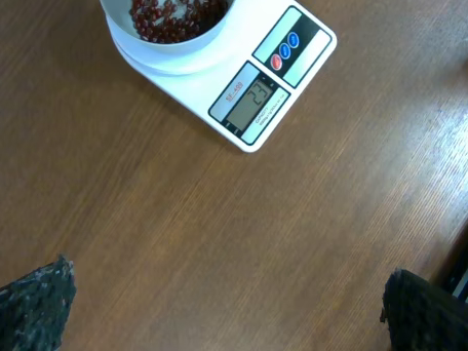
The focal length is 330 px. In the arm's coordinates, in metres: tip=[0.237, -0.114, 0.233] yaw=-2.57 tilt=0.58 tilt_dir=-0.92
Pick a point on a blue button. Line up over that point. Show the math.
Blue button: at (294, 41)
Spot straight below the gripper: (245, 229)
Offset right in the picture ≈ 0.048 m
Offset up in the picture ≈ 0.189 m
Picture right, in the arm's axes = (cos(yaw), sin(yaw)) = (cos(-2.57), sin(-2.57)) = (-0.841, -0.541)
Picture up, in the arm's axes = (-sin(yaw), cos(yaw)) = (0.541, -0.841)
Move = offset right × picture right + offset up × picture up = 0.048 × (-0.841, -0.541) + 0.189 × (0.541, -0.841) = (0.062, -0.185) m
Goal = tip + move = (0.237, -0.114) + (0.062, -0.185) = (0.299, -0.299) m
Distance to move = √(0.062² + (-0.185)²) = 0.195 m
Lined up already (within 0.02 m)? 0.195 ≥ 0.02, so no
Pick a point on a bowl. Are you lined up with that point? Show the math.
Bowl: at (114, 0)
Spot straight below the gripper: (245, 229)
Offset right in the picture ≈ -0.117 m
Offset up in the picture ≈ 0.204 m
Picture right, in the arm's axes = (cos(yaw), sin(yaw)) = (cos(-2.57), sin(-2.57)) = (-0.841, -0.541)
Picture up, in the arm's axes = (-sin(yaw), cos(yaw)) = (0.541, -0.841)
Move = offset right × picture right + offset up × picture up = -0.117 × (-0.841, -0.541) + 0.204 × (0.541, -0.841) = (0.209, -0.108) m
Goal = tip + move = (0.237, -0.114) + (0.209, -0.108) = (0.446, -0.222) m
Distance to move = √(0.209² + (-0.108)²) = 0.235 m
Lined up (within 0.02 m)? 0.235 ≥ 0.02, so no
